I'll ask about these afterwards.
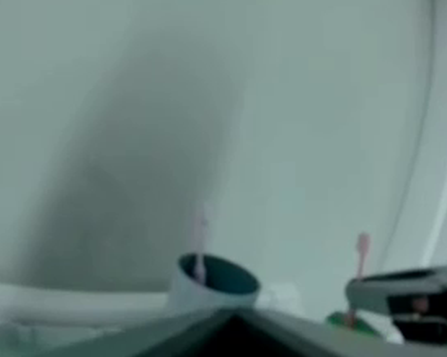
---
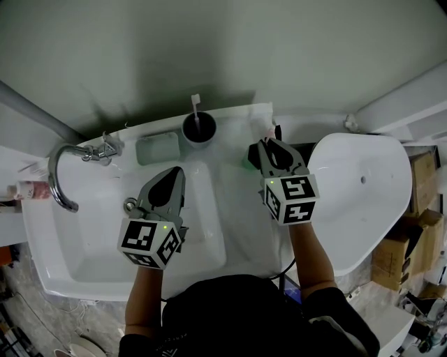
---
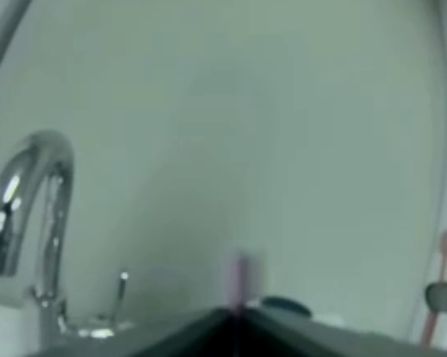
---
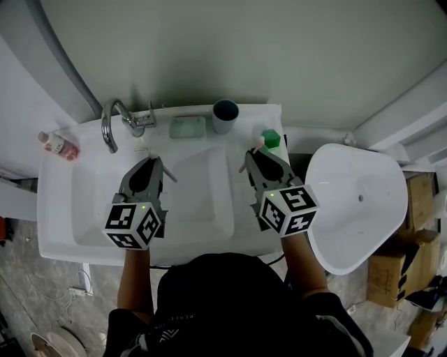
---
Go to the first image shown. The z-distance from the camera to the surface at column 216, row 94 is 0.396 m.
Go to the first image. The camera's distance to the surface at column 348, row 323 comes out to 0.226 m.
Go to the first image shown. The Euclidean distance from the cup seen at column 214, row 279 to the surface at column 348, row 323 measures 0.156 m.
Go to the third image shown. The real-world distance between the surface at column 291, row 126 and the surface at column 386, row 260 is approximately 0.573 m.
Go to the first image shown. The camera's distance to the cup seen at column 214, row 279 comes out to 0.242 m.
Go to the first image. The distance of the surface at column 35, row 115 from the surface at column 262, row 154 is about 0.372 m.
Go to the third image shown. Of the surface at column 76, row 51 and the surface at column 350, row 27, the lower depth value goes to the surface at column 76, row 51.
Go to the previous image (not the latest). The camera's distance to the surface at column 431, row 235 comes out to 0.845 m.
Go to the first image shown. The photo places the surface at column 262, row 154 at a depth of 0.465 m.
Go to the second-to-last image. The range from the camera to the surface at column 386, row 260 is 0.708 m.
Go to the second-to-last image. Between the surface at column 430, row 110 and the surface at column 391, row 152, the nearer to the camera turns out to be the surface at column 391, row 152.
